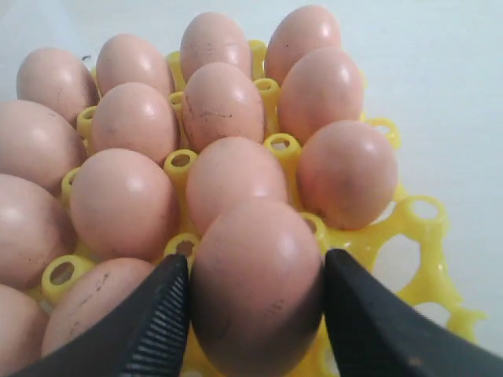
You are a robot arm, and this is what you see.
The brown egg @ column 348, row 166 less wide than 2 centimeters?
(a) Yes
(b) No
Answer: (b)
